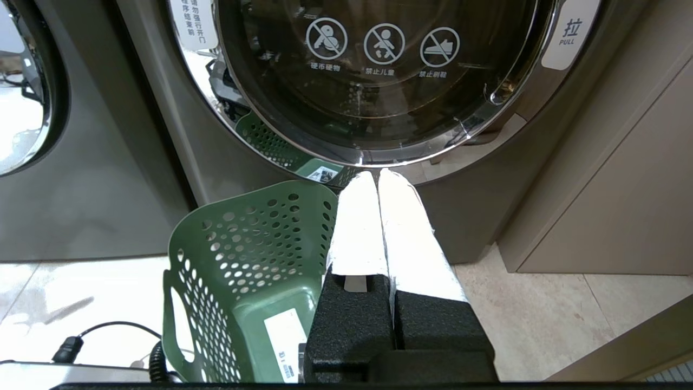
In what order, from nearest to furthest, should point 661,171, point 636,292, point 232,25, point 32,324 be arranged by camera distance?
1. point 232,25
2. point 661,171
3. point 32,324
4. point 636,292

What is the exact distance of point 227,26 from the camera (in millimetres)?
417

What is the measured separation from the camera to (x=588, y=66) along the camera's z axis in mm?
484

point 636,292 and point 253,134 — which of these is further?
point 636,292

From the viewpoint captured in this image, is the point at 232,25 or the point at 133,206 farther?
the point at 133,206

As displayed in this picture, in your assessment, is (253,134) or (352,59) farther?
(253,134)

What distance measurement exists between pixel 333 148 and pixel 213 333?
35.8cm

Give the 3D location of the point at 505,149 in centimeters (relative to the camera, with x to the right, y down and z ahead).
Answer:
(26.3, -7.6, 57.8)

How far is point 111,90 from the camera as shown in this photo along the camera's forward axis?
51.5cm

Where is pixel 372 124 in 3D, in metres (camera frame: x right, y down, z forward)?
(0.039, -0.107, 0.534)

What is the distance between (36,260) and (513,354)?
1.073 metres

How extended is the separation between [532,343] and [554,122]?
48.4cm

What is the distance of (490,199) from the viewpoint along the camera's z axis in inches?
26.48

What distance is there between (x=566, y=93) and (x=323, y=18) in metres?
0.363

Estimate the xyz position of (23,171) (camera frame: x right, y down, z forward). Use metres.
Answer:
(-0.554, -0.041, 0.604)

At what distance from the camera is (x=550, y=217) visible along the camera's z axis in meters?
0.702

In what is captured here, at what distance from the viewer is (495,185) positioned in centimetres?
64.3

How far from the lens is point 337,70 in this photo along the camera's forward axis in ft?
1.535

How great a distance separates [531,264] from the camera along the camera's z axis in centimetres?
82.3

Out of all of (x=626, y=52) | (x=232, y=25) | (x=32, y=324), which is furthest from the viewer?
(x=32, y=324)

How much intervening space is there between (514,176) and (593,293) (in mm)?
461

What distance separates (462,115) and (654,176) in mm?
386

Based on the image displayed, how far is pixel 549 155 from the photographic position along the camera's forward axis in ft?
2.160
